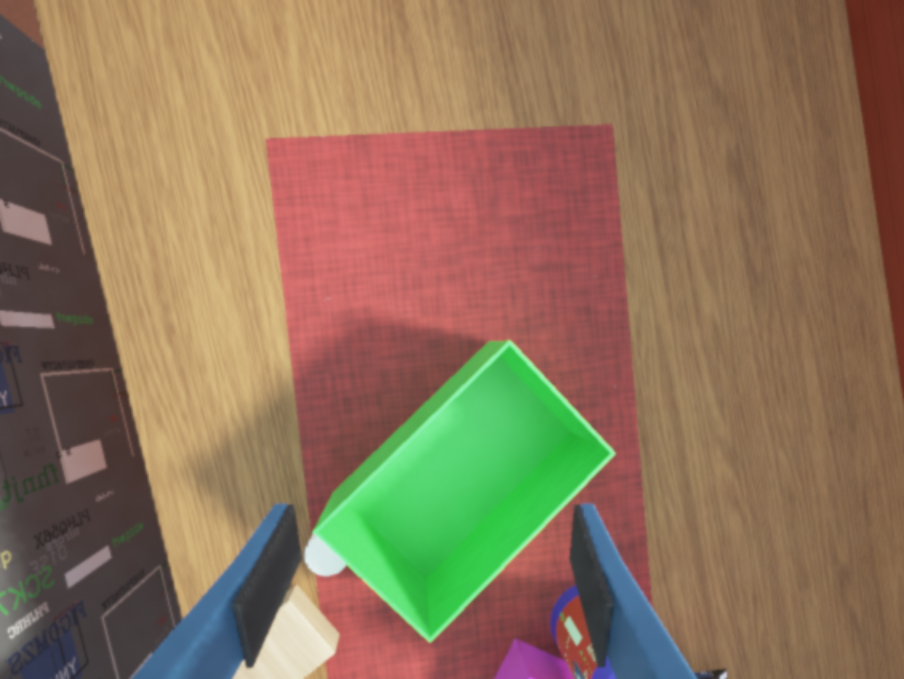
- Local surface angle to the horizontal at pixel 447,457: 0 deg
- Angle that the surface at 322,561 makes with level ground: 0 deg
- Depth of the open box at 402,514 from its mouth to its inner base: 3.2 inches
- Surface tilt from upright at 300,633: 90 deg
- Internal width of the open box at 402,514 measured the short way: 3.9 inches
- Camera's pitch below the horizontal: 85 deg
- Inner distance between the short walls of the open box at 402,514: 6.6 inches
